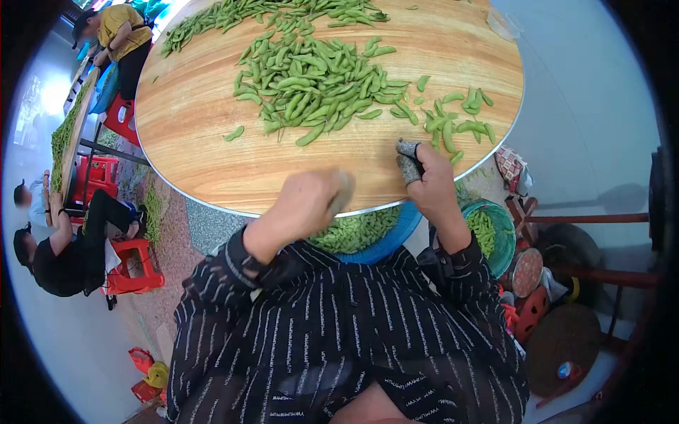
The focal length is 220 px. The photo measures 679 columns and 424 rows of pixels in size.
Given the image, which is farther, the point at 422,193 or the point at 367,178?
the point at 367,178

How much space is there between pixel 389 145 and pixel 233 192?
0.837 ft

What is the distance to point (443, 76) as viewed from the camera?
313 millimetres

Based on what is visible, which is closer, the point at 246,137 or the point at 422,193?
the point at 422,193

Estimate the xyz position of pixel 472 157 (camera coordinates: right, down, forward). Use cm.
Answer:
(22.3, -7.5, 30.0)

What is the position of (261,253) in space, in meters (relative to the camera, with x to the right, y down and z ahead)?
(-0.090, 0.061, 0.246)

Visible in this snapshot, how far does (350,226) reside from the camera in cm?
49.8

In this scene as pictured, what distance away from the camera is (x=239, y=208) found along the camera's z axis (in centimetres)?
32.4

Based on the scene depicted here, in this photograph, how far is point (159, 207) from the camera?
3.784 feet

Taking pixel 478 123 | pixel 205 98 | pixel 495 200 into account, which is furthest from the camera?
pixel 495 200

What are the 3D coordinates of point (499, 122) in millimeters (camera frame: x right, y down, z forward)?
(306, -151, 301)

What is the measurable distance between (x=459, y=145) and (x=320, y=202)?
242mm

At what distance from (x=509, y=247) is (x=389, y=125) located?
0.76 meters

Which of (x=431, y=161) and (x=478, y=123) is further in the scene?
(x=478, y=123)

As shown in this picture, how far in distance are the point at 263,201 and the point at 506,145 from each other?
49.40 inches

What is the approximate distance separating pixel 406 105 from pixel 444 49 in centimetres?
19.6

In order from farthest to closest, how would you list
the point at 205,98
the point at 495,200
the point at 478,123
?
the point at 495,200
the point at 205,98
the point at 478,123

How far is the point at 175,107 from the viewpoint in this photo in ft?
1.14

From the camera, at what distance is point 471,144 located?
11.89 inches

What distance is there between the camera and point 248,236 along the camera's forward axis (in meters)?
0.25

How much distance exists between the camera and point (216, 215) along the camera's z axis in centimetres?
110.7

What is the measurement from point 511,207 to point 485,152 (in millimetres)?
1011

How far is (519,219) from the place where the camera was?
2.962 feet
